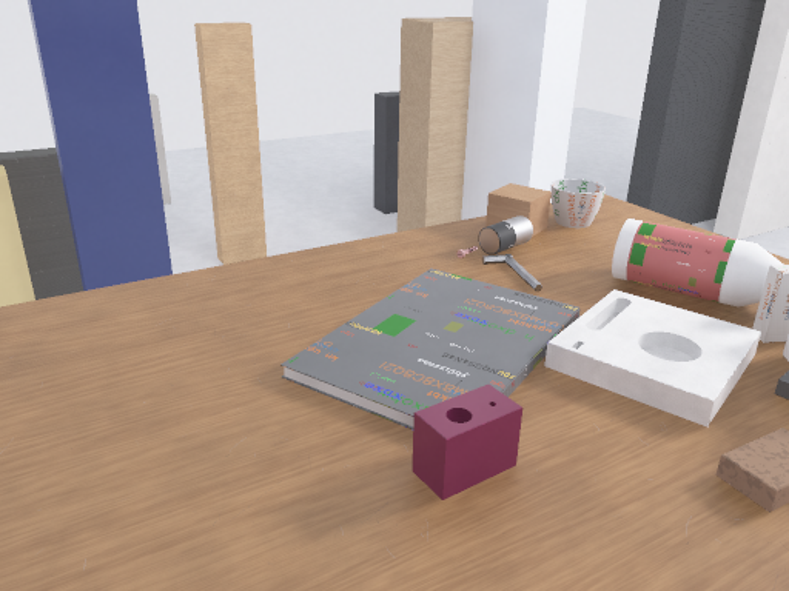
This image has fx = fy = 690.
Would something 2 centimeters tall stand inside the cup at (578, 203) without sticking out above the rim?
yes
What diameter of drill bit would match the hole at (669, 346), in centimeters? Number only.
5
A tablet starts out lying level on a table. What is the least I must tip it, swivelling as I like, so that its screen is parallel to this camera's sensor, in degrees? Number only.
65
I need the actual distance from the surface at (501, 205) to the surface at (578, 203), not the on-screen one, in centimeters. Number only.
10
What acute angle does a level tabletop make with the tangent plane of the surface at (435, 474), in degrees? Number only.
90
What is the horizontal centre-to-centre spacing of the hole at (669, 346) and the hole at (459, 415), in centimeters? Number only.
23
